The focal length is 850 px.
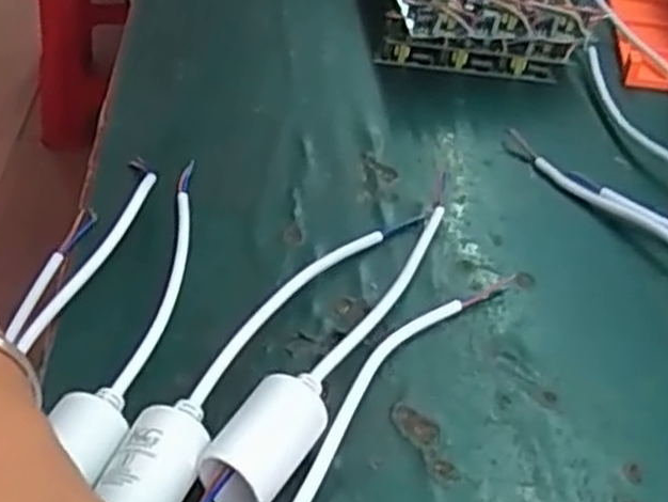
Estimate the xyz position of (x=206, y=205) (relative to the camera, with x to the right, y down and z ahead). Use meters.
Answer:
(-0.062, -0.022, 0.409)

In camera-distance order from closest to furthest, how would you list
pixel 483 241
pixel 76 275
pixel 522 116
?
1. pixel 76 275
2. pixel 483 241
3. pixel 522 116

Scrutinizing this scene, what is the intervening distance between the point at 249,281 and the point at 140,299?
0.049m

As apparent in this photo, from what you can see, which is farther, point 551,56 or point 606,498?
point 551,56

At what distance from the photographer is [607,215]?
419 millimetres

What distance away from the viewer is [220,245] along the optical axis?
0.391 metres

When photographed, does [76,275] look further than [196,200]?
No

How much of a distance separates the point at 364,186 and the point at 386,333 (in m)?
0.102

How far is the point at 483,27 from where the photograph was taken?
49.4 centimetres

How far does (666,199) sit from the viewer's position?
0.422m

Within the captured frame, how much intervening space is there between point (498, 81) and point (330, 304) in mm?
226

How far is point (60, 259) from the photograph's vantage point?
1.239 feet

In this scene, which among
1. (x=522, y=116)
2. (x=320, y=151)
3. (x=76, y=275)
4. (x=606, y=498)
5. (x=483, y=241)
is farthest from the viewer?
(x=522, y=116)

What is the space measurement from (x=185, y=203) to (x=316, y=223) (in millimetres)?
64

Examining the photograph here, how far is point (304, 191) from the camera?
1.377ft

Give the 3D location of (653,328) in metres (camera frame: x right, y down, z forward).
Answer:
(0.132, 0.032, 0.360)

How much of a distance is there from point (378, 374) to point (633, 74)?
284 millimetres

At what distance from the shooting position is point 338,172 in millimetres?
438

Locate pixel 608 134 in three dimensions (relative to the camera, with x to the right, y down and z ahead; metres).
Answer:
(0.151, -0.065, 0.476)

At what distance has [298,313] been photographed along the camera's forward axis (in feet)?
1.162

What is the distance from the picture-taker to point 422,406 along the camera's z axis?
1.067 ft

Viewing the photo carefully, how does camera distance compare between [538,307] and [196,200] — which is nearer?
[538,307]

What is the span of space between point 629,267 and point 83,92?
4.677 feet
